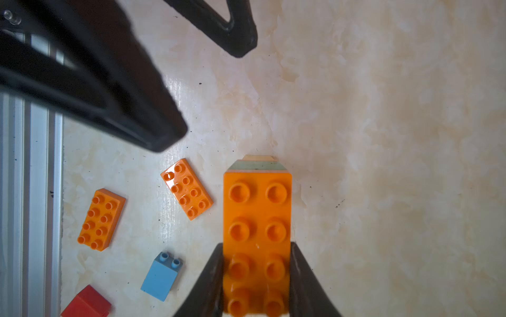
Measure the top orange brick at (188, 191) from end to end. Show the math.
Physical size ≈ 6.4 cm
Edges: (171, 165), (202, 212)
Size in pixels = √((202 - 171)² + (212 - 165)²) = 56 px
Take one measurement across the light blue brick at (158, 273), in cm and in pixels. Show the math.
Physical size ≈ 3.2 cm
Edges: (149, 269), (173, 281)
Size in pixels = √((173 - 149)² + (281 - 269)²) = 27 px
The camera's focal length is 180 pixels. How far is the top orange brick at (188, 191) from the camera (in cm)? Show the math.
Depth = focal length × physical size / size in pixels = 180 × 6.4 / 56 = 20.6 cm
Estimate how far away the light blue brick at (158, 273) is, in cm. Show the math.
Depth = focal length × physical size / size in pixels = 180 × 3.2 / 27 = 21.3 cm
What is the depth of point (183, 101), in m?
0.216
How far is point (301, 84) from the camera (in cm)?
21.5
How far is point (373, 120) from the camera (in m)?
0.218
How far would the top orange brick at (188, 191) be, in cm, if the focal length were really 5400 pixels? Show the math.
Depth = focal length × physical size / size in pixels = 5400 × 6.4 / 56 = 617.1 cm
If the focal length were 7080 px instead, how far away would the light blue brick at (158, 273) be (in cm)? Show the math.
Depth = focal length × physical size / size in pixels = 7080 × 3.2 / 27 = 839.1 cm
